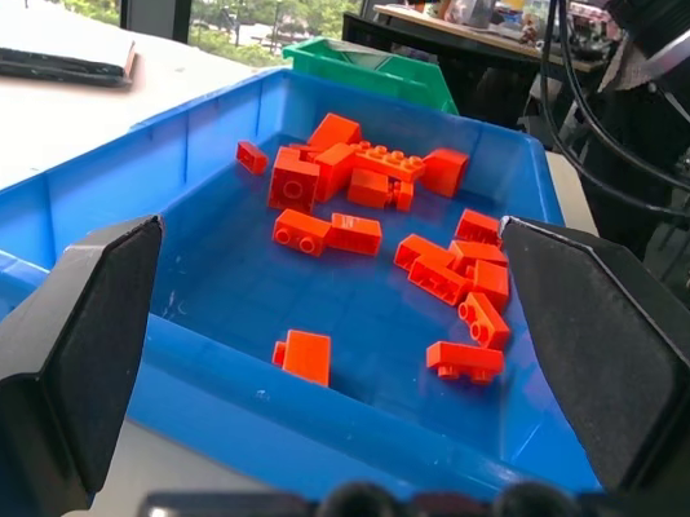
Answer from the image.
Q: I need the length of the orange brick seen at column 353, row 233.
A: around 3.0 cm
Q: How wide must the gripper open to fit around the orange brick seen at column 353, row 233?
A: around 2.1 cm
Q: need distance the orange brick seen at column 353, row 233 to the green bin seen at column 414, row 89
A: around 20.0 cm
